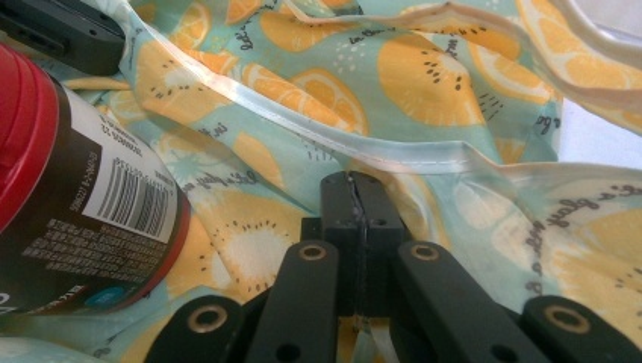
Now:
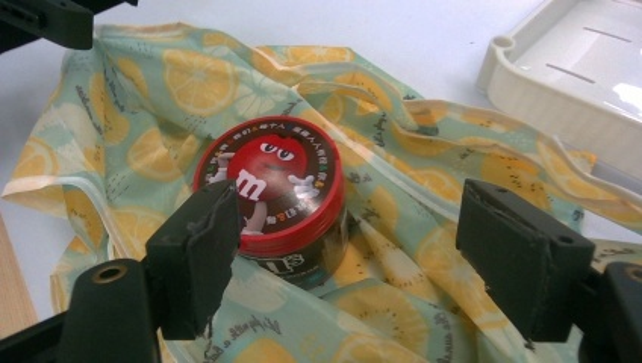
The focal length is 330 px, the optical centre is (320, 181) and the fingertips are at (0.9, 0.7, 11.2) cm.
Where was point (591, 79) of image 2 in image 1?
out of view
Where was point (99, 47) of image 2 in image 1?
out of view
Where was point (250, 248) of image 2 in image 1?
out of view
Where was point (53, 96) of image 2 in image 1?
out of view
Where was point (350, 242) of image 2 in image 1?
[193, 220]
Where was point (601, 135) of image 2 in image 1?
out of view
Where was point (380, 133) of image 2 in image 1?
[245, 27]
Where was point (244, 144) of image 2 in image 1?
out of view
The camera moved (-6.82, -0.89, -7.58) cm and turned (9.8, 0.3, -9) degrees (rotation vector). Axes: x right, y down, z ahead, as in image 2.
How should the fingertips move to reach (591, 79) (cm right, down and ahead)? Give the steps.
In image 1: out of view, so can't triangulate
Estimated depth ≈ 24.7 cm
Right of the camera ≈ 20.5 cm
Down from the camera ≈ -7.7 cm
From the fingertips = (right, down, depth) - fingertips = (20.5, -7.7, 24.7) - (0.9, 0.7, 11.2) = (19.6, -8.4, 13.5) cm
Between the fingers? no
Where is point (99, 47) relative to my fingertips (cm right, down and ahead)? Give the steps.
In image 1: out of view, so can't triangulate
Estimated depth ≈ 20.5 cm
Right of the camera ≈ -13.9 cm
Down from the camera ≈ -8.4 cm
From the fingertips = (right, down, depth) - fingertips = (-13.9, -8.4, 20.5) - (0.9, 0.7, 11.2) = (-14.8, -9.1, 9.3) cm
Between the fingers? no
